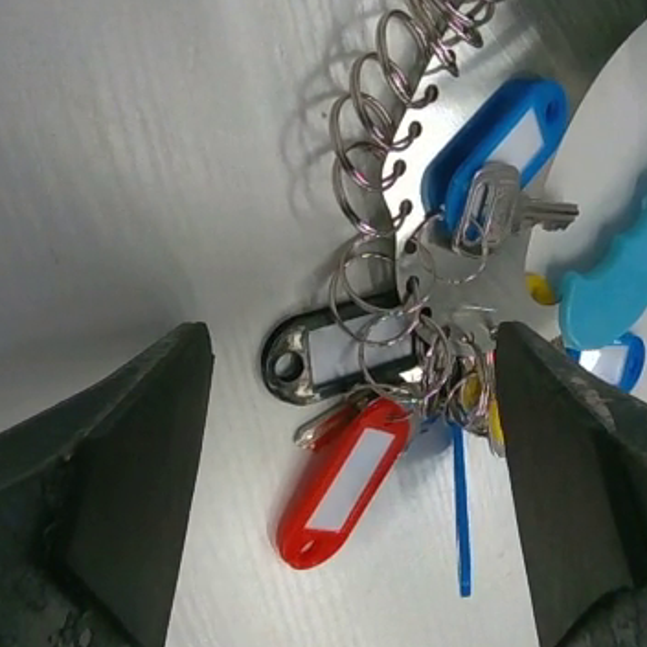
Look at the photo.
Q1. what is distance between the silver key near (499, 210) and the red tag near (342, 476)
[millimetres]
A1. 77 mm

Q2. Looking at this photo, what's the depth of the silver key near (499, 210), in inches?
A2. 7.2 in or so.

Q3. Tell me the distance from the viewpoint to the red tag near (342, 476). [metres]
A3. Estimated at 0.177 m.

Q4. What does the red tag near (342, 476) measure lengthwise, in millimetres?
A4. I'd put the red tag near (342, 476) at 46 mm.

